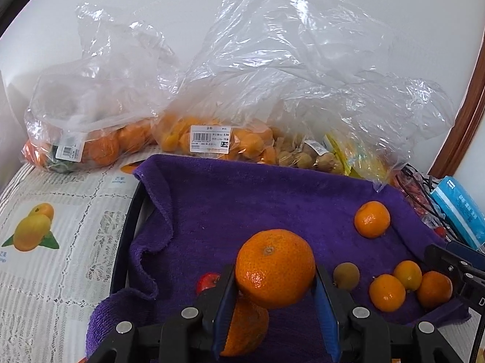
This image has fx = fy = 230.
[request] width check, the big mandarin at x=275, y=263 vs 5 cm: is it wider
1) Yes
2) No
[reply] 2) No
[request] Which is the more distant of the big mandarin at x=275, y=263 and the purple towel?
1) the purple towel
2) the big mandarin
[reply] 1) the purple towel
